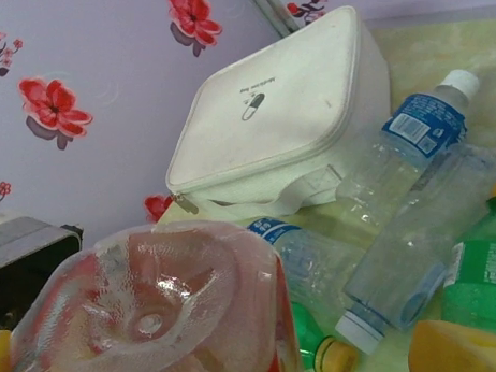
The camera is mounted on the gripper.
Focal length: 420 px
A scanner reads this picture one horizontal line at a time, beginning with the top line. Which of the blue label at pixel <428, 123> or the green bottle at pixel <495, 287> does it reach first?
the blue label
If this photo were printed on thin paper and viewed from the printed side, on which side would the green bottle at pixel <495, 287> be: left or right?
right
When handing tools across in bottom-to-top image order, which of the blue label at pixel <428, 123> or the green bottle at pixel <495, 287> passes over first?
the green bottle
